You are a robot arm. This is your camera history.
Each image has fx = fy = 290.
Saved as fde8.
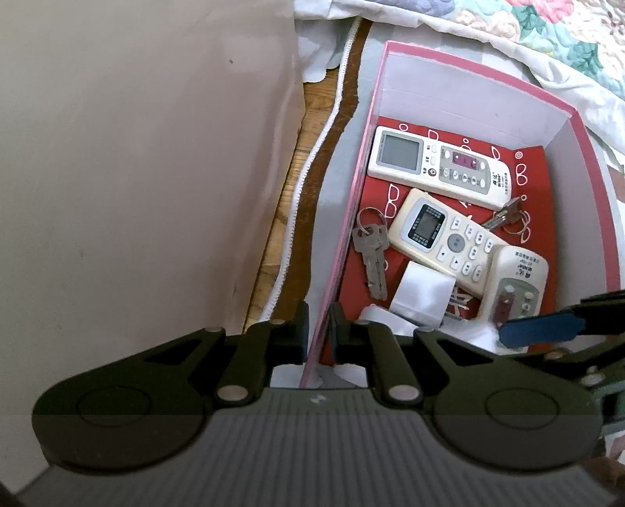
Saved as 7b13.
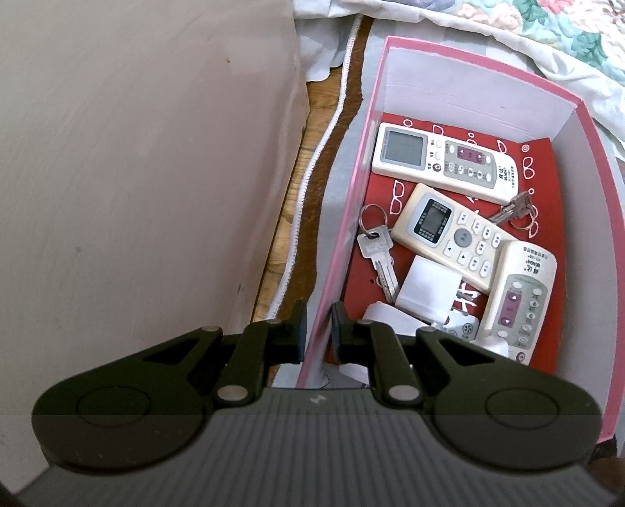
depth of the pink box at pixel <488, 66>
7.9 inches
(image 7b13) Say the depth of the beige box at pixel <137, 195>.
4.3 inches
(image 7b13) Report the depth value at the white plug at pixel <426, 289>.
8.1 inches
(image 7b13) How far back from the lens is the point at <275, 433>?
1.9 inches
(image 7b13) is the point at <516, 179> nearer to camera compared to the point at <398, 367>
no
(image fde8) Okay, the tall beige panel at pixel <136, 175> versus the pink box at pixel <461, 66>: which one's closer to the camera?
the tall beige panel
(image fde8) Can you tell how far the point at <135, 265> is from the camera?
4.5 inches
